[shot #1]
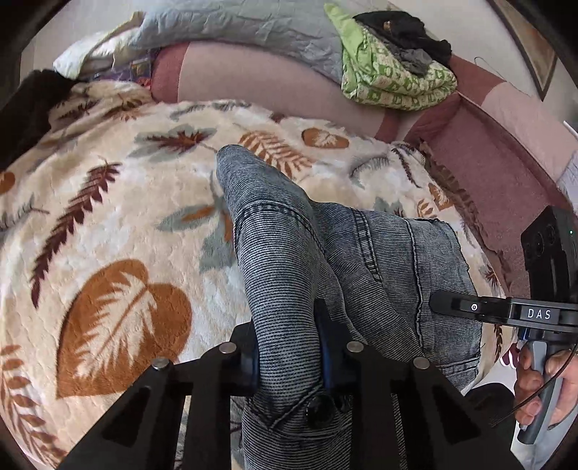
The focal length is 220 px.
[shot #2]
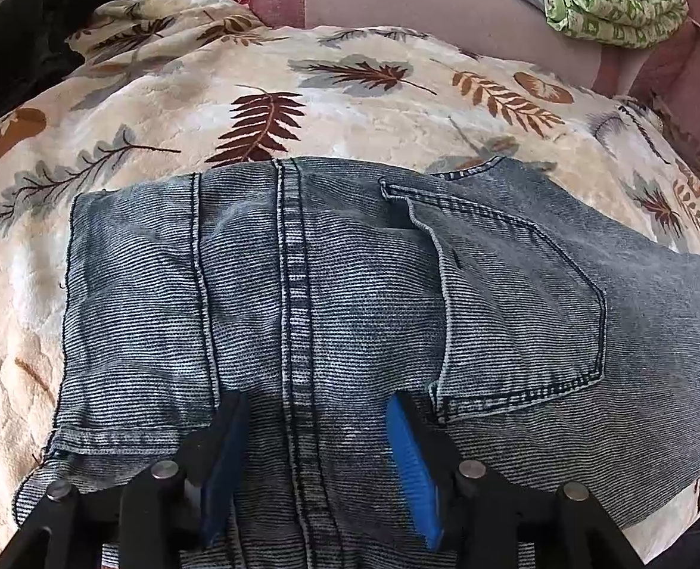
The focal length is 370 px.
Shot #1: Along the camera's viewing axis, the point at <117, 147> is 25.5 cm out.
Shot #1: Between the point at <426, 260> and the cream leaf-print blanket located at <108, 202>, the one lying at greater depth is the cream leaf-print blanket located at <108, 202>.
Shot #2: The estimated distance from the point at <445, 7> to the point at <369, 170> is 55.8 cm.
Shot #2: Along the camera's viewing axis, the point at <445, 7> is 49.2 cm out.
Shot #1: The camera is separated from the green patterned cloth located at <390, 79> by 40.2 cm.
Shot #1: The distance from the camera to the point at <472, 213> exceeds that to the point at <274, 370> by 44.3 cm.
